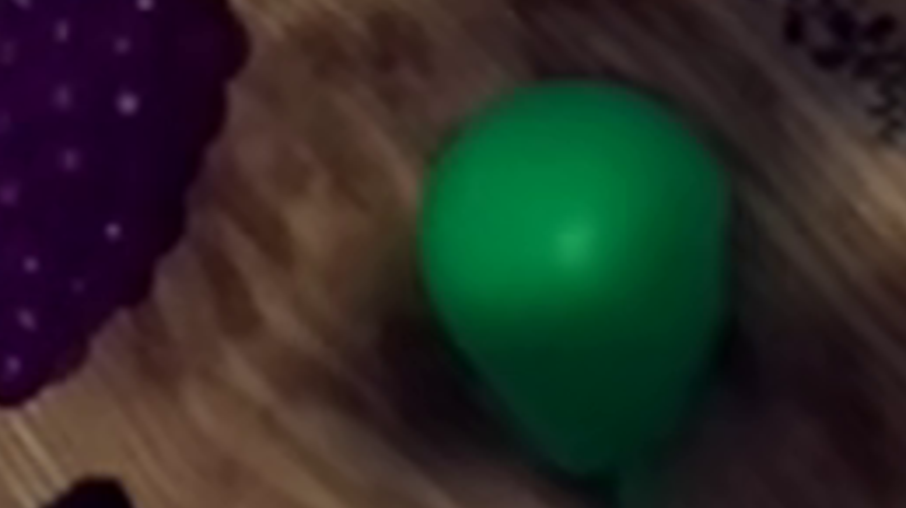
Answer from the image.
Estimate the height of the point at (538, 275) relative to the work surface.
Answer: 5.7 cm
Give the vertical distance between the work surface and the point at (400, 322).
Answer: 0.0 cm
